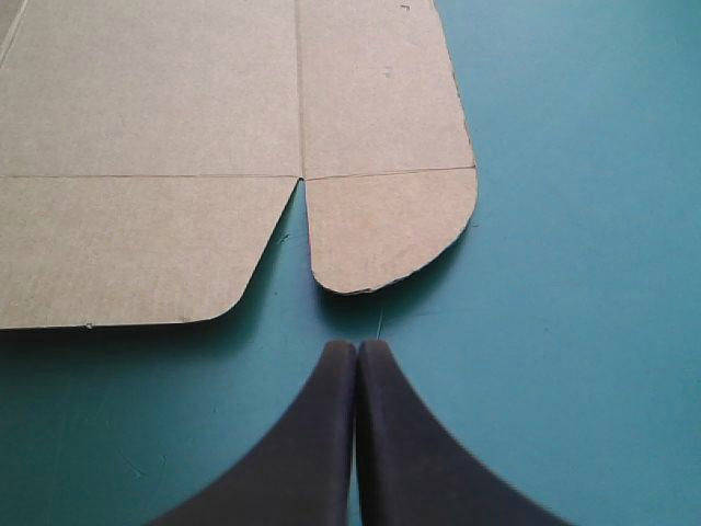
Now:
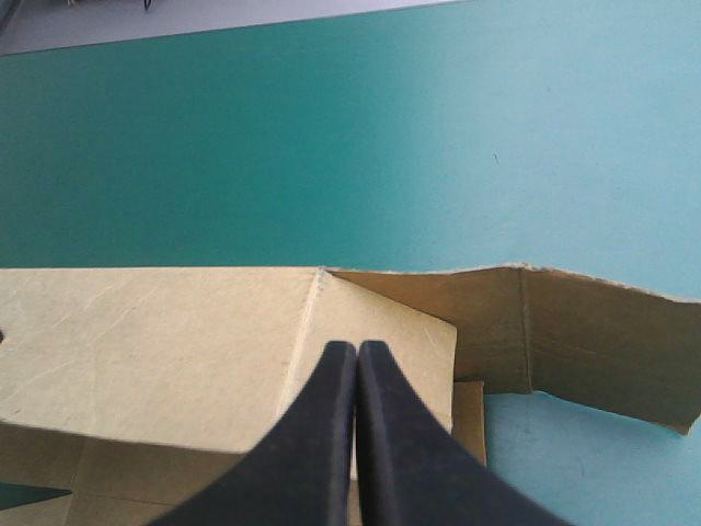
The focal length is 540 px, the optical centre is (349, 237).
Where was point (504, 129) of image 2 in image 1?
out of view
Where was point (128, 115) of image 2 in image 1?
out of view
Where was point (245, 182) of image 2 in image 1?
out of view
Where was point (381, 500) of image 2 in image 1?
on the gripper
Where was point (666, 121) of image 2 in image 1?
out of view
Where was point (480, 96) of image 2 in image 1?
out of view
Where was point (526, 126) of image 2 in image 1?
out of view
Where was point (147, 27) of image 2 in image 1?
out of view
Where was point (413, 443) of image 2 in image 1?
on the gripper
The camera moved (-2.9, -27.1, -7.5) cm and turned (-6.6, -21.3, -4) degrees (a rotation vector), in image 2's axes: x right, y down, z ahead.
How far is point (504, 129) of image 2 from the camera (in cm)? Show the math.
In image 1: out of view, so can't triangulate
Depth ≈ 51.1 cm
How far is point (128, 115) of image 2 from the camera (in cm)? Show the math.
In image 1: out of view, so can't triangulate
Depth ≈ 68.6 cm
